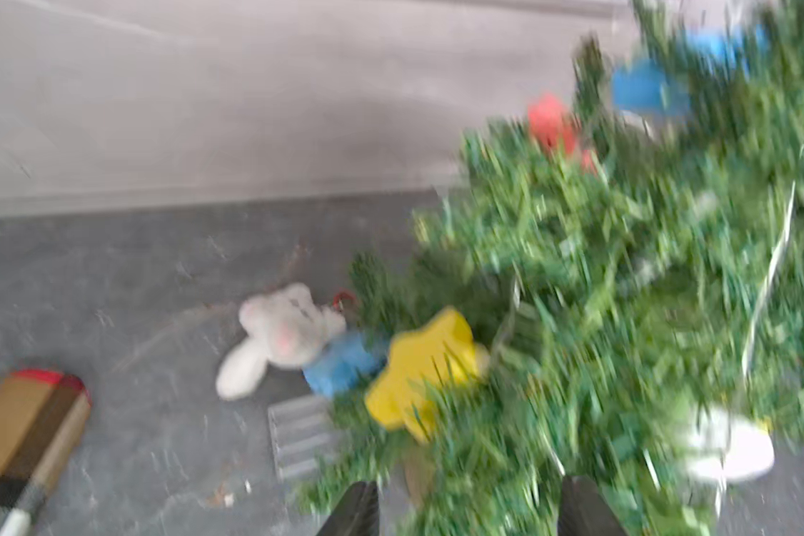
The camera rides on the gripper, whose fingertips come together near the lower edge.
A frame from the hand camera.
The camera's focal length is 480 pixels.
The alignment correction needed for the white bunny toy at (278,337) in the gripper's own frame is 0.159 m left and 0.160 m down.
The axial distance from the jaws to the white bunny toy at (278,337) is 0.258 m.
